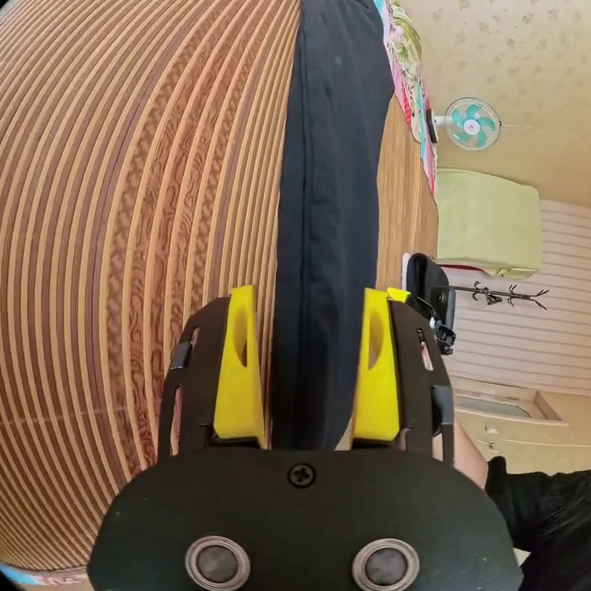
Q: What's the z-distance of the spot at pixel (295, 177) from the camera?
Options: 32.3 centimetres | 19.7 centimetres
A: 19.7 centimetres
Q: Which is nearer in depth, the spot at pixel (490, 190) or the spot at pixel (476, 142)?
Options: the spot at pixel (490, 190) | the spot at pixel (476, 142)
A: the spot at pixel (476, 142)
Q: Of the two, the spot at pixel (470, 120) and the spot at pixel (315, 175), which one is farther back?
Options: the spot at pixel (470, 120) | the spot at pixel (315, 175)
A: the spot at pixel (470, 120)
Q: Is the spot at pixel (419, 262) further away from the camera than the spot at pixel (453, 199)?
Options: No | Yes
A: No
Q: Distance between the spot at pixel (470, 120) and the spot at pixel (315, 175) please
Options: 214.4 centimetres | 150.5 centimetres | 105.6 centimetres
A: 150.5 centimetres
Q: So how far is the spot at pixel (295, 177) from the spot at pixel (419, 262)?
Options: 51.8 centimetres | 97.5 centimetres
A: 51.8 centimetres
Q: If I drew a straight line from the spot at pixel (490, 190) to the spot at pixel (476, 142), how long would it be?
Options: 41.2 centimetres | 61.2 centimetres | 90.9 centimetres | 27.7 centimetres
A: 90.9 centimetres
